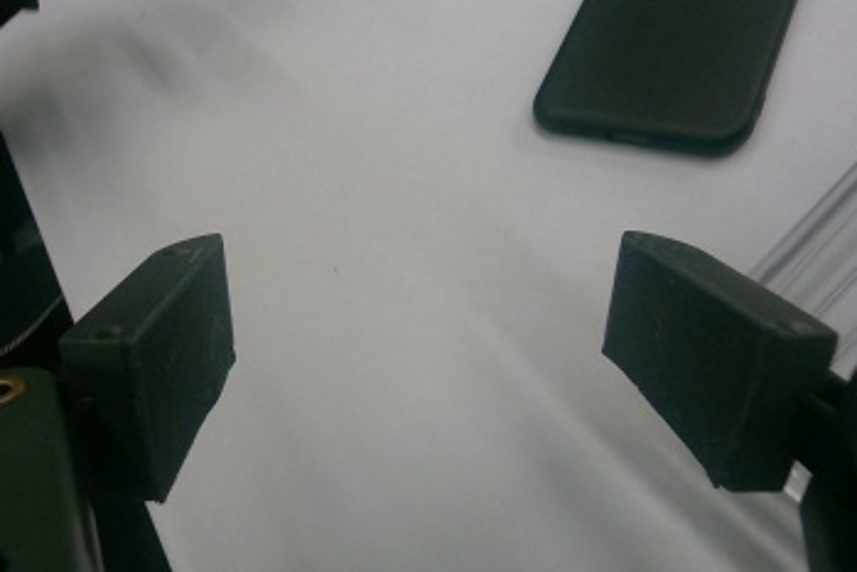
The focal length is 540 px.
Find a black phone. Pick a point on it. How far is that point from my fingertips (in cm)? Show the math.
Where the fingertips would meet: at (424, 308), depth ≈ 11.2 cm
Black phone: at (669, 57), depth ≈ 20.1 cm
Forward = object depth - fingertip depth = 20.1 - 11.2 = 8.9 cm
Right of the fingertips ≈ 10.0 cm
Down from the fingertips ≈ -9.0 cm
Straight-line distance = sqrt(forward^2 + right^2 + down^2) = sqrt(8.9^2 + 10.0^2 + (-9.0)^2) = 16.1 cm
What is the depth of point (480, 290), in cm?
19.3
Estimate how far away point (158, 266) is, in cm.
8.9
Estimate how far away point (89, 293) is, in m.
0.268
